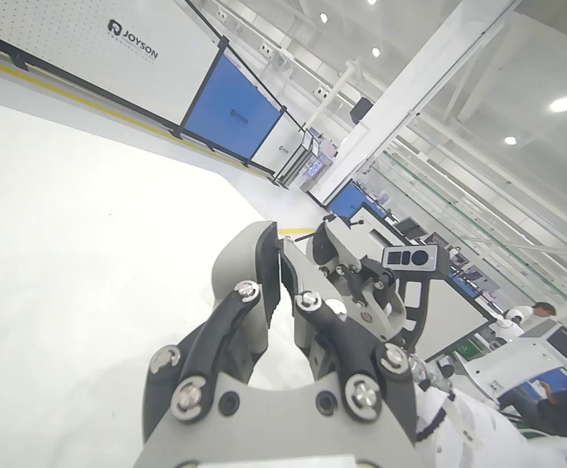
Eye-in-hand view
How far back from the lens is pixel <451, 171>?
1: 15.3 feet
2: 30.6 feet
1: 15.3 feet
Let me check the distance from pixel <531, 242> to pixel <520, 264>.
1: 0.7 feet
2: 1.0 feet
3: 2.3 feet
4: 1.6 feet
4: 1.6 feet
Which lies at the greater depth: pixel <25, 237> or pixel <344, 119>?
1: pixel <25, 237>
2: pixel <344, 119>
2: pixel <344, 119>
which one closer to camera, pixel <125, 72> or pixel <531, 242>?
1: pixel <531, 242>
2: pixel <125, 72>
2: pixel <125, 72>
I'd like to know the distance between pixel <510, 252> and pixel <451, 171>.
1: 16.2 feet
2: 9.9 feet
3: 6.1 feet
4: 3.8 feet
3: 6.1 feet
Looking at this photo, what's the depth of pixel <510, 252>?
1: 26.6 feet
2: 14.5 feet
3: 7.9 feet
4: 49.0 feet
2: 14.5 feet
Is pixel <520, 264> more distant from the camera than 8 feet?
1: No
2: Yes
2: Yes
